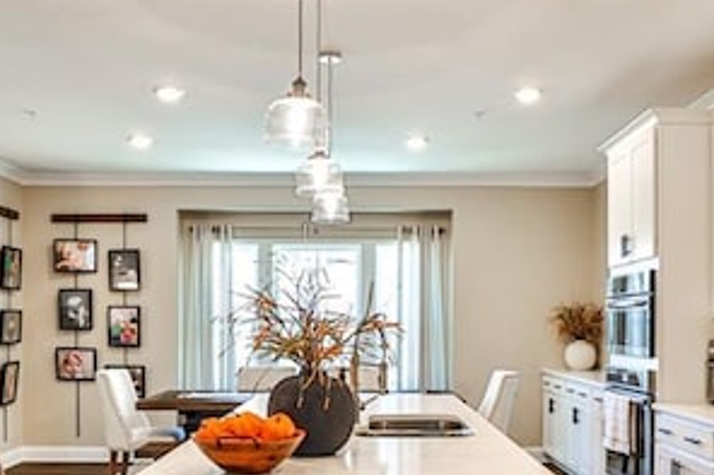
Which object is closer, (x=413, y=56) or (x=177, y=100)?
(x=413, y=56)

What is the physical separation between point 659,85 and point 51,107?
3.67 metres

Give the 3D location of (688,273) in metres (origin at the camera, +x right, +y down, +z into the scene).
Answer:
(1.75, 0.20, 4.72)

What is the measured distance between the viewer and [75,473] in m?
7.22

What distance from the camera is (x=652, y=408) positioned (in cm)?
458

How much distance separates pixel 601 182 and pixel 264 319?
586cm

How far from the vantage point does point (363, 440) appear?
3.05 m

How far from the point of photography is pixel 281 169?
25.6 feet

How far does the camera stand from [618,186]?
18.5ft

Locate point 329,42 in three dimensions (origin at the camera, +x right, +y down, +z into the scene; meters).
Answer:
(-0.14, -0.93, 4.36)

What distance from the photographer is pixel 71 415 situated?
790cm

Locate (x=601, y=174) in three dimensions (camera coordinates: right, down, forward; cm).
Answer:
(213, -53, 786)

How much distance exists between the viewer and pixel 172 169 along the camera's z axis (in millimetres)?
7806

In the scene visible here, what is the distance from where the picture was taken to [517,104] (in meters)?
5.60

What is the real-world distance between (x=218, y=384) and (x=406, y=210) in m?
2.35

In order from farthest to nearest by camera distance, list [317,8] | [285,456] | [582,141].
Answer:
[582,141] → [317,8] → [285,456]

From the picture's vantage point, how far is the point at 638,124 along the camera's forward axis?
5.16m

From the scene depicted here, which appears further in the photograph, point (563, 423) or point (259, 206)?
point (259, 206)

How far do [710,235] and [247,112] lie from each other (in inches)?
113

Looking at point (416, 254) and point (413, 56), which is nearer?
point (413, 56)

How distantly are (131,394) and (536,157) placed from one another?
373 cm

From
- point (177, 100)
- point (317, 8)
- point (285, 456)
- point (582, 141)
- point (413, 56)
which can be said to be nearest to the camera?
point (285, 456)

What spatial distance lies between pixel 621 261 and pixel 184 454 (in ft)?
11.9
